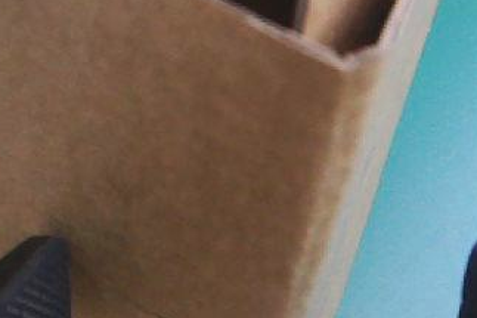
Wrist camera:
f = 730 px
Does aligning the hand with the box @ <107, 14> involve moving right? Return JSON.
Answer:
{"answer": false}
